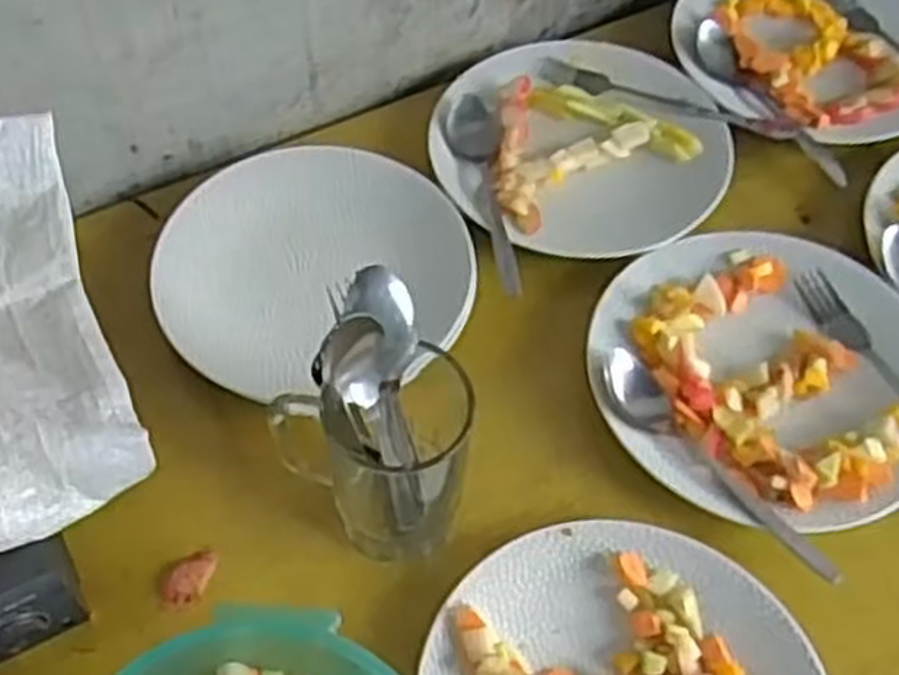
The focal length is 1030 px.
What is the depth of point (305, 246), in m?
0.666
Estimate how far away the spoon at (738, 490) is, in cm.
57.4
